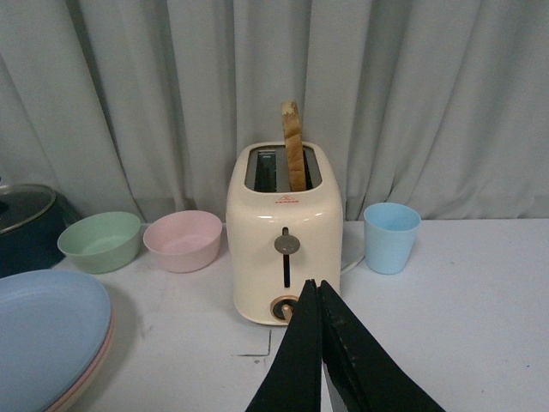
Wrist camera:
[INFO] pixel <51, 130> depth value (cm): 48.3
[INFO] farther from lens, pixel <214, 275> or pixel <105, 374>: pixel <214, 275>
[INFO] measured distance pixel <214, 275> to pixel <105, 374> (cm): 17.8
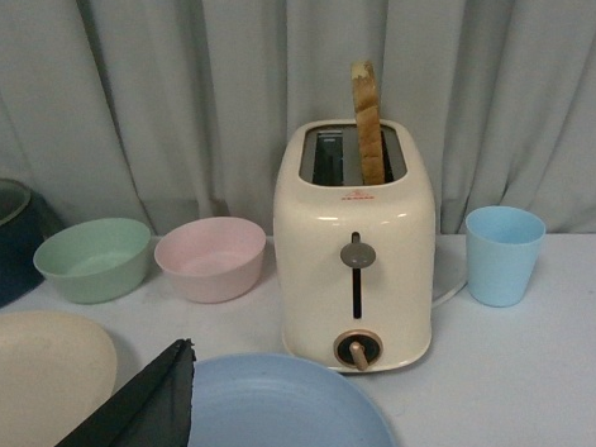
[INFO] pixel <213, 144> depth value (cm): 55.3
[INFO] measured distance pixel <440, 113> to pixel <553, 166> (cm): 15.4
